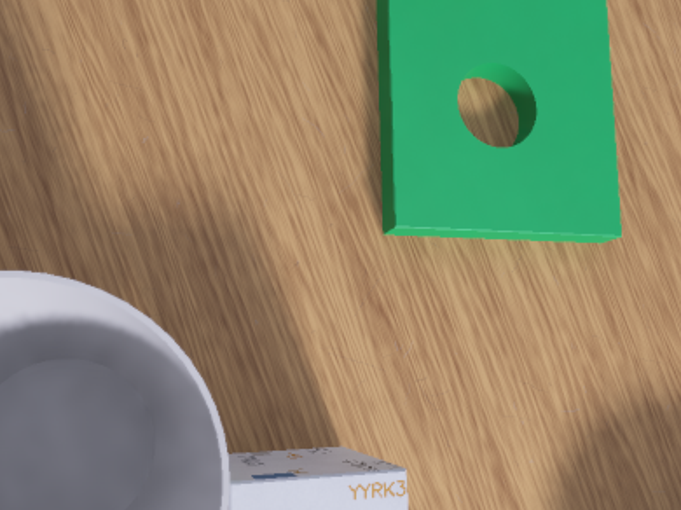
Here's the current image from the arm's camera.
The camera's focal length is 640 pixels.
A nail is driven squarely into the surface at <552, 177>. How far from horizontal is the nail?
Around 90°.
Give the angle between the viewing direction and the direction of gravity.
Around 20°.
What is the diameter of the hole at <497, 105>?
Around 1.5 inches.
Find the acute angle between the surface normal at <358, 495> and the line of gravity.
Around 0°.
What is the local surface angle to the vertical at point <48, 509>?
Around 90°.
